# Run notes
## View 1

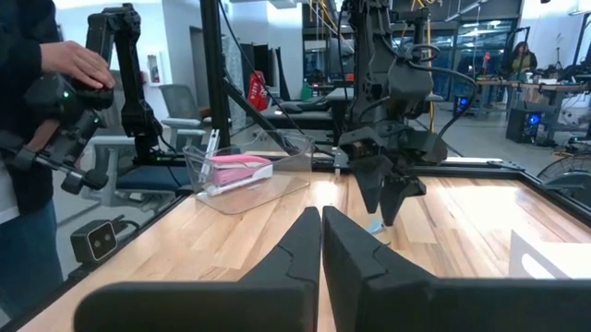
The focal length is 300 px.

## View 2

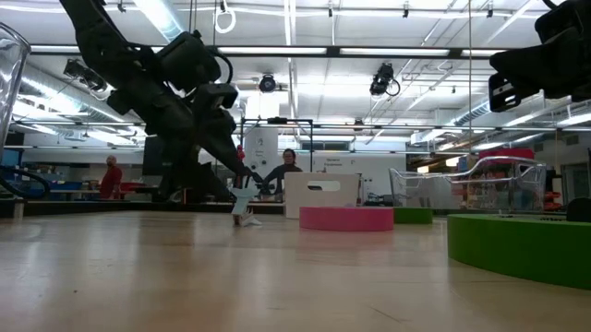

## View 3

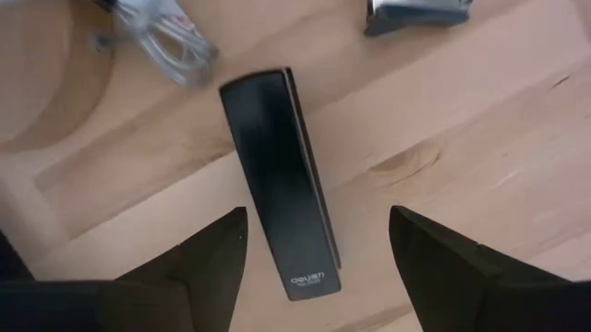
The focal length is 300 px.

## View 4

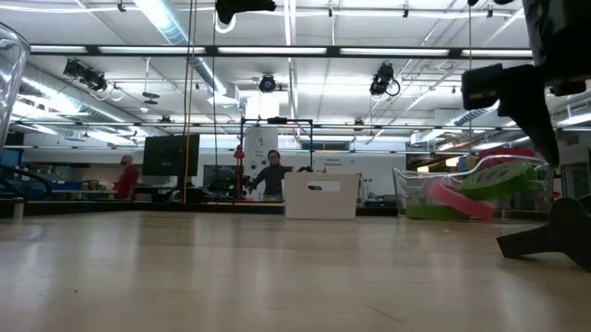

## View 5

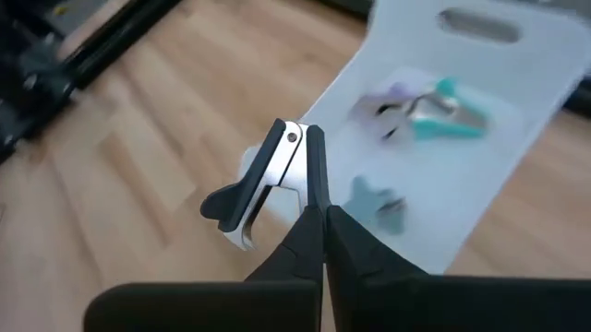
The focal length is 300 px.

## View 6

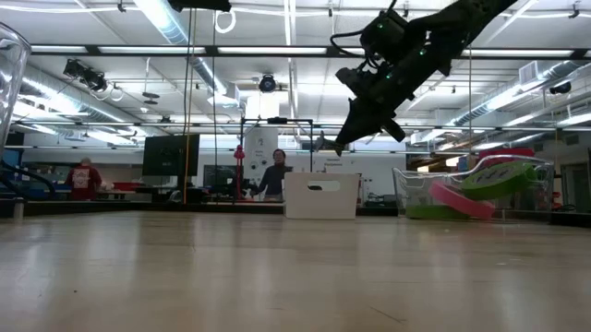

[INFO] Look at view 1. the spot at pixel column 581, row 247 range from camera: 33.7 cm
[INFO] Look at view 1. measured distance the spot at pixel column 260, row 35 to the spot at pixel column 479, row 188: 483.7 cm
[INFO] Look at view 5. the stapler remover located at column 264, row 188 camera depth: 12.1 cm
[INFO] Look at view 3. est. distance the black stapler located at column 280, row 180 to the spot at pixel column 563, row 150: 16.5 cm
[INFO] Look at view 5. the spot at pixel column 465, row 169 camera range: 22.8 cm
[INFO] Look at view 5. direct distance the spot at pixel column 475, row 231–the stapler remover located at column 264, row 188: 17.3 cm
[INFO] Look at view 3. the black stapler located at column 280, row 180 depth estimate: 12.7 cm
